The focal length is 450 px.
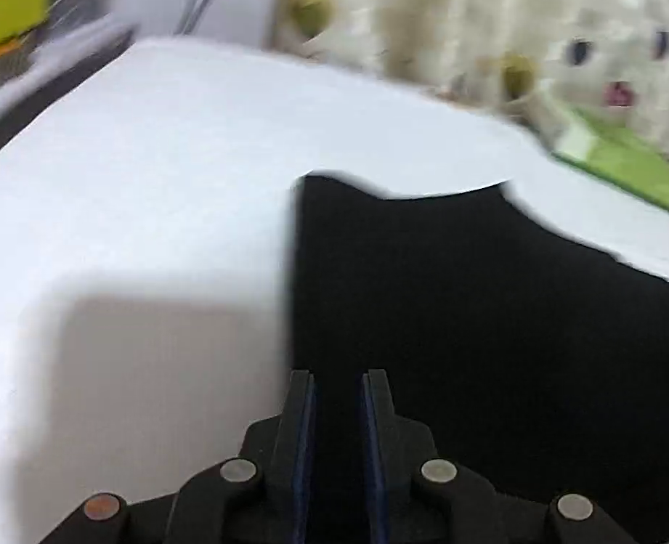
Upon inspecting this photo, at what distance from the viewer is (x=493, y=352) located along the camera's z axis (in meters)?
0.193

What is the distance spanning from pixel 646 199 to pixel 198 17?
0.656 metres

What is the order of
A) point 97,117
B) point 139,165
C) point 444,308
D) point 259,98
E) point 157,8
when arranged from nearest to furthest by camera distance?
point 444,308
point 139,165
point 97,117
point 259,98
point 157,8

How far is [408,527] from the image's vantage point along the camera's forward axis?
6.7 centimetres

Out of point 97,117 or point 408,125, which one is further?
point 408,125

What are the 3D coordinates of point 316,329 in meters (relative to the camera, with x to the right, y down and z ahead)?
(-0.007, 0.024, 0.183)

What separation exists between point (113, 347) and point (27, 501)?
7.0 cm

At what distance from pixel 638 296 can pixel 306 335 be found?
0.755ft

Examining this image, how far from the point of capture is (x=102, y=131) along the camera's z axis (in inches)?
10.40

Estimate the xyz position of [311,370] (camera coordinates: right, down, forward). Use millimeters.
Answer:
(-9, 38, 169)

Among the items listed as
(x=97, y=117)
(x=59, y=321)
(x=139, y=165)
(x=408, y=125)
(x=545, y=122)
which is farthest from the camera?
(x=545, y=122)

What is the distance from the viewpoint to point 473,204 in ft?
0.878

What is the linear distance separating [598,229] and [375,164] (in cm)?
21.5

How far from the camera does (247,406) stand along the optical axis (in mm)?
157

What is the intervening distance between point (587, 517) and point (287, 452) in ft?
0.193

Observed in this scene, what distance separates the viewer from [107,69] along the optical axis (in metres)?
0.343

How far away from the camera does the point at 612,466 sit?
15.8cm

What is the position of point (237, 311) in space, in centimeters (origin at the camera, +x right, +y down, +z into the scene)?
(-4.2, 1.7, 18.8)

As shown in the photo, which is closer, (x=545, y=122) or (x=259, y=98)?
(x=259, y=98)

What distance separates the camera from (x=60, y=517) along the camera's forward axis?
10.6cm

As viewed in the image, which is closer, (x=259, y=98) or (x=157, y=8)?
(x=259, y=98)

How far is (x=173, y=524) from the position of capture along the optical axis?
60 millimetres

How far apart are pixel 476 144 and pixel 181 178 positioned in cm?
28.3
